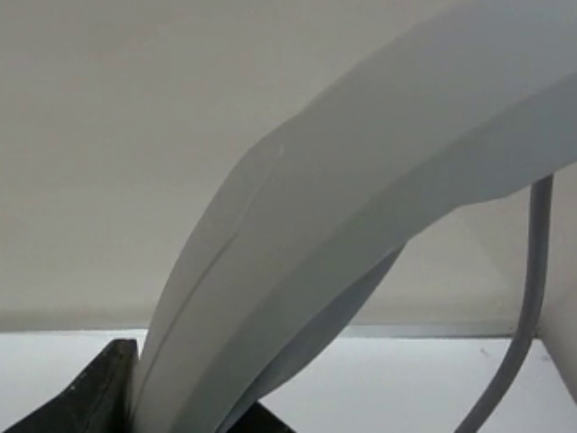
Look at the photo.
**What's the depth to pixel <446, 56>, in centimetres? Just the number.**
8.5

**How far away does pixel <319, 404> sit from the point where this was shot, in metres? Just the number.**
0.780

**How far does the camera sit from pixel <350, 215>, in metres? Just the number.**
0.076

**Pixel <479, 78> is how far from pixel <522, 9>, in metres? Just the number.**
0.013

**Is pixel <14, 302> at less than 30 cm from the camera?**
nope

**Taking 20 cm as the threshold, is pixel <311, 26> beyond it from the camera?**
yep

